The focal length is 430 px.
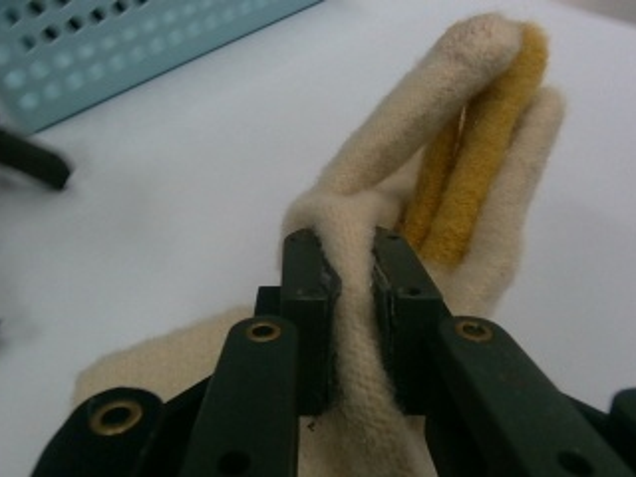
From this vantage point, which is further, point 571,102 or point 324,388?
point 571,102

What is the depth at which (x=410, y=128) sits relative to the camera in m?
0.102

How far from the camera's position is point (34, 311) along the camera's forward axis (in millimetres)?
197

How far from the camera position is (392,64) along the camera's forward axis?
30.5cm

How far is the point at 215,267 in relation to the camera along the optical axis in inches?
8.16

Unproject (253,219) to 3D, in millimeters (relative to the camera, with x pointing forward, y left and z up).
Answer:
(224, 34, 10)

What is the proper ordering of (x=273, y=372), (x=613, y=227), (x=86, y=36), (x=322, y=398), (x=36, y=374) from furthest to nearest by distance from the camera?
(x=86, y=36) > (x=613, y=227) > (x=36, y=374) > (x=322, y=398) > (x=273, y=372)

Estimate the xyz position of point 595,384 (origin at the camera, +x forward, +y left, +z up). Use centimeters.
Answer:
(16.5, -10.4, -5.5)

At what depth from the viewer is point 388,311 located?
0.081m

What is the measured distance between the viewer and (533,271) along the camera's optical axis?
0.197 m

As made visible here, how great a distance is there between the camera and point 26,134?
278 mm

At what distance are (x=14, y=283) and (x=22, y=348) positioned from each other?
39 millimetres

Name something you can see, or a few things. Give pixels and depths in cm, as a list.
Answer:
- cream glove [438,199]: 12.3 cm

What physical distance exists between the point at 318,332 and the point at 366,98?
9.13 inches

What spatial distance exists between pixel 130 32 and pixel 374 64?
166mm

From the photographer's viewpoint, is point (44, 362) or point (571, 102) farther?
point (571, 102)

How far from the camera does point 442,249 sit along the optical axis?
11.9cm

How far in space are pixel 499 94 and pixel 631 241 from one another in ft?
0.495
